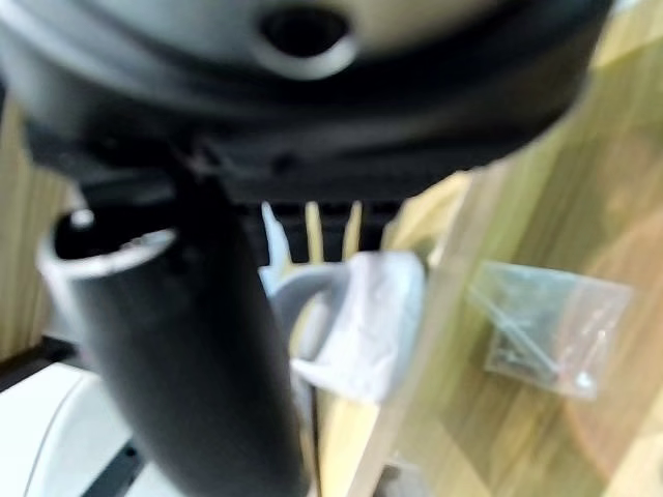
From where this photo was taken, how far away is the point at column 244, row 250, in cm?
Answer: About 6.9 cm
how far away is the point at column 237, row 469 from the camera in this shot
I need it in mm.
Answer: About 81 mm
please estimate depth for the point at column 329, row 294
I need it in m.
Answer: About 0.166 m
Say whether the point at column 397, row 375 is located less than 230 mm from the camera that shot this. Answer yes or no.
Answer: Yes
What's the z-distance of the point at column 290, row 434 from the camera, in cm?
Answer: About 9.4 cm
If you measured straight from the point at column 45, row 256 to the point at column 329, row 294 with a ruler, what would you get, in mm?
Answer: About 124 mm
